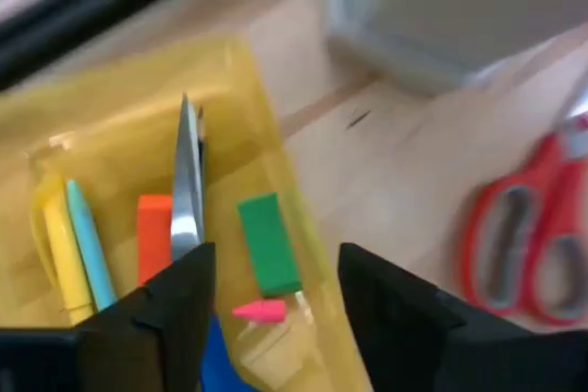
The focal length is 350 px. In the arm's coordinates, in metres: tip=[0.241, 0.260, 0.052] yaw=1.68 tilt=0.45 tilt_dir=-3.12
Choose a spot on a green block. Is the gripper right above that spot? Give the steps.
Green block: pixel (266, 242)
Where the gripper would land: (268, 251)
Error right in the picture ≈ -0.001 m
Error up in the picture ≈ 0.004 m
Picture right, in the arm's axes = (cos(yaw), sin(yaw)) = (cos(1.68), sin(1.68)) = (-0.109, 0.994)
Picture up, in the arm's axes = (-sin(yaw), cos(yaw)) = (-0.994, -0.109)
Move = error right × picture right + error up × picture up = -0.001 × (-0.109, 0.994) + 0.004 × (-0.994, -0.109) = (-0.004, -0.001) m
Goal = tip + move = (0.241, 0.260) + (-0.004, -0.001) = (0.237, 0.259) m
Distance to move = √((-0.004)² + (-0.001)²) = 0.004 m
Lined up (within 0.02 m)? 0.004 < 0.02, so yes
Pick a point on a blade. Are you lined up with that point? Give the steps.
Blade: pixel (188, 222)
Where the gripper would land: (268, 251)
Error right in the picture ≈ -0.036 m
Error up in the picture ≈ 0.013 m
Picture right, in the arm's axes = (cos(yaw), sin(yaw)) = (cos(1.68), sin(1.68)) = (-0.109, 0.994)
Picture up, in the arm's axes = (-sin(yaw), cos(yaw)) = (-0.994, -0.109)
Move = error right × picture right + error up × picture up = -0.036 × (-0.109, 0.994) + 0.013 × (-0.994, -0.109) = (-0.009, -0.037) m
Goal = tip + move = (0.241, 0.260) + (-0.009, -0.037) = (0.232, 0.223) m
Distance to move = √((-0.009)² + (-0.037)²) = 0.038 m
Lined up (within 0.02 m)? 0.038 ≥ 0.02, so no
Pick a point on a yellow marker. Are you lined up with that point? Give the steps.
Yellow marker: pixel (64, 245)
Where the gripper would land: (268, 251)
Error right in the picture ≈ -0.091 m
Error up in the picture ≈ 0.004 m
Picture right, in the arm's axes = (cos(yaw), sin(yaw)) = (cos(1.68), sin(1.68)) = (-0.109, 0.994)
Picture up, in the arm's axes = (-sin(yaw), cos(yaw)) = (-0.994, -0.109)
Move = error right × picture right + error up × picture up = -0.091 × (-0.109, 0.994) + 0.004 × (-0.994, -0.109) = (0.006, -0.091) m
Goal = tip + move = (0.241, 0.260) + (0.006, -0.091) = (0.247, 0.169) m
Distance to move = √(0.006² + (-0.091)²) = 0.091 m
Lined up (within 0.02 m)? 0.091 ≥ 0.02, so no
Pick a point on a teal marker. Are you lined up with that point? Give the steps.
Teal marker: pixel (90, 245)
Where the gripper would land: (268, 251)
Error right in the picture ≈ -0.080 m
Error up in the picture ≈ 0.004 m
Picture right, in the arm's axes = (cos(yaw), sin(yaw)) = (cos(1.68), sin(1.68)) = (-0.109, 0.994)
Picture up, in the arm's axes = (-sin(yaw), cos(yaw)) = (-0.994, -0.109)
Move = error right × picture right + error up × picture up = -0.080 × (-0.109, 0.994) + 0.004 × (-0.994, -0.109) = (0.005, -0.080) m
Goal = tip + move = (0.241, 0.260) + (0.005, -0.080) = (0.246, 0.180) m
Distance to move = √(0.005² + (-0.080)²) = 0.080 m
Lined up (within 0.02 m)? 0.080 ≥ 0.02, so no
